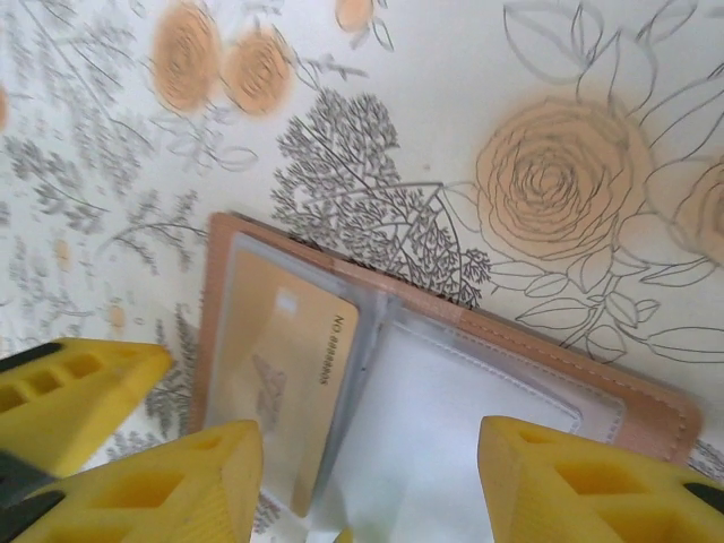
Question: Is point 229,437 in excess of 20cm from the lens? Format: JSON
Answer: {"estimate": false}

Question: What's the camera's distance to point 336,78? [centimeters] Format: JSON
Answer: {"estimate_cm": 13.7}

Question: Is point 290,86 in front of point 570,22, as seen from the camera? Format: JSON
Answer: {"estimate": false}

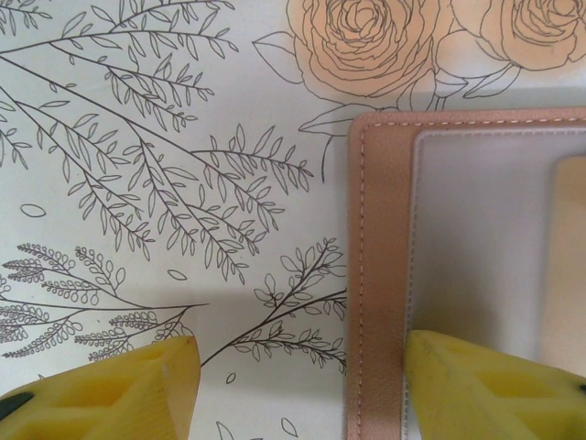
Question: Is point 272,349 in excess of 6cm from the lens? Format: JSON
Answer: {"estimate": true}

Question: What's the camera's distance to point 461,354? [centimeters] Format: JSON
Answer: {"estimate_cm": 7.6}

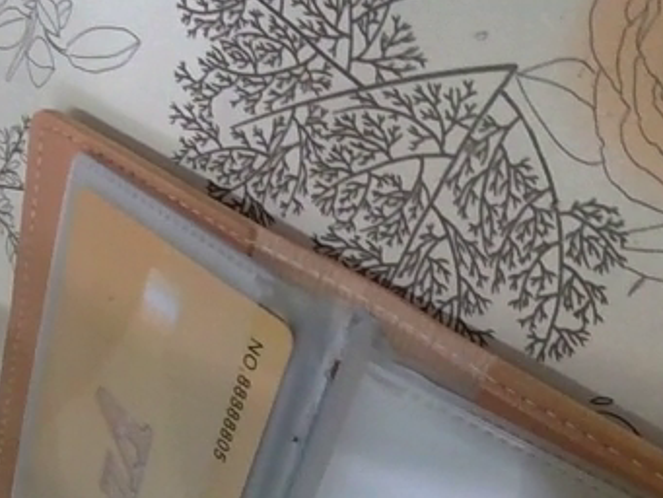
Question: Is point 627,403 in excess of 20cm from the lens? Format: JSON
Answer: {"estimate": false}

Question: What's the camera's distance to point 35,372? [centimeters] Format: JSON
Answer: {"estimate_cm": 16.4}

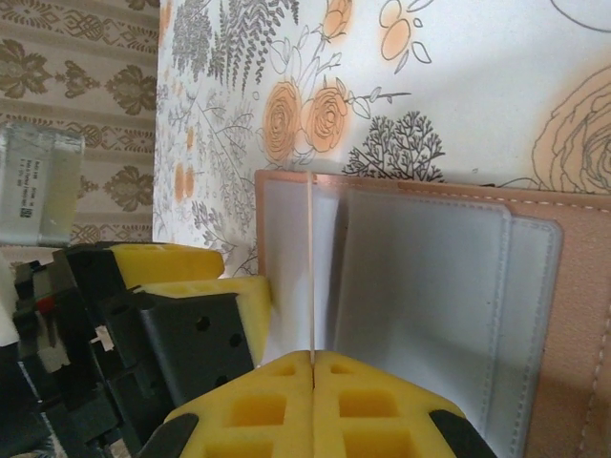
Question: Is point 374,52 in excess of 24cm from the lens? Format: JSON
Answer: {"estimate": false}

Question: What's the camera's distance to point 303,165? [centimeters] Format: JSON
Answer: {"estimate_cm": 16.7}

